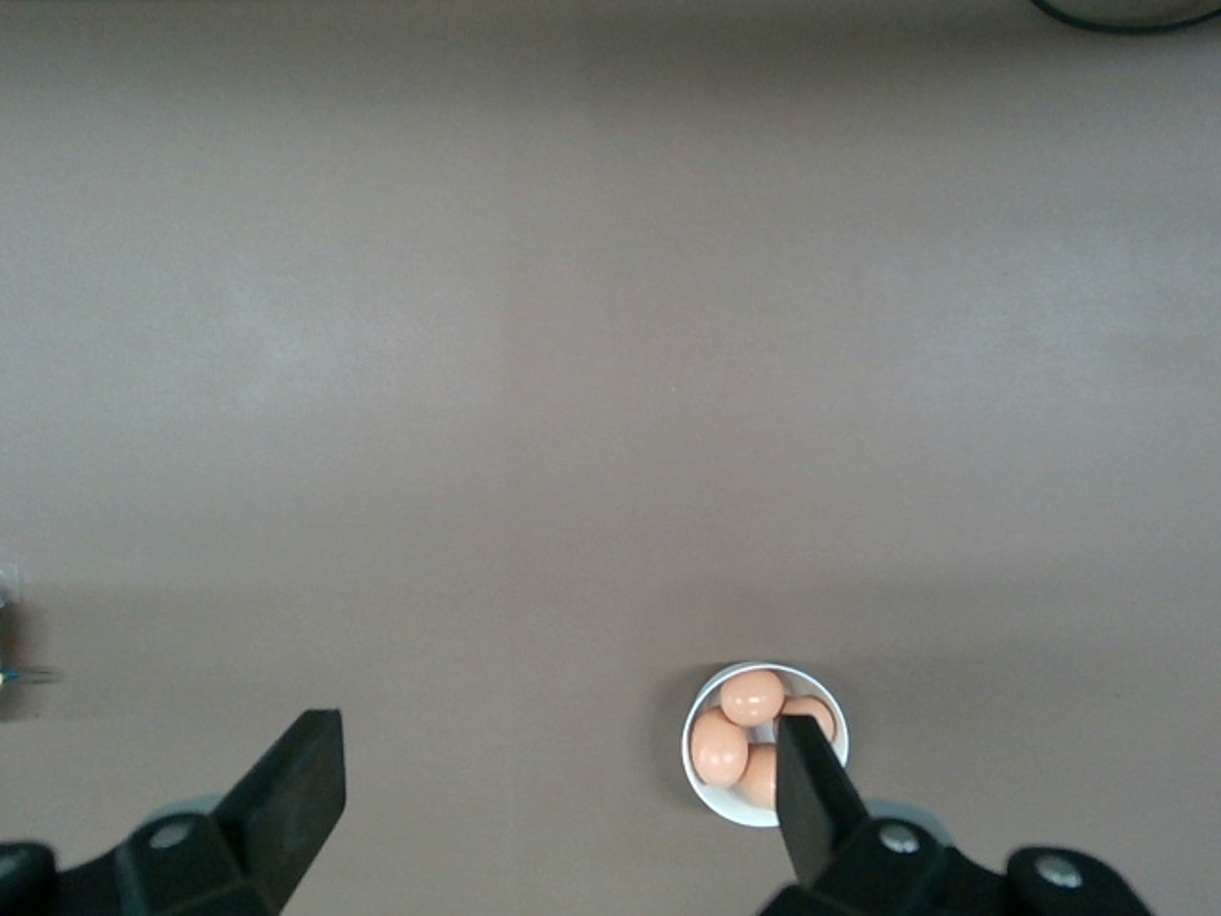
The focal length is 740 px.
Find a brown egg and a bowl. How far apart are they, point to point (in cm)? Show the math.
Brown egg: at (718, 743), depth ≈ 52.1 cm
Bowl: at (727, 802), depth ≈ 52.3 cm
Gap in the image plane ≈ 4.4 cm
Depth gap = 52.3 − 52.1 = 0.2 cm
Total distance = √(gap in the image plane² + depth gap²) = √(4.4² + 0.2²) = 4.4 cm
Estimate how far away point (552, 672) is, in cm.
56.2
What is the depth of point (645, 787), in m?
0.566
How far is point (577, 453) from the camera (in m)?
0.555
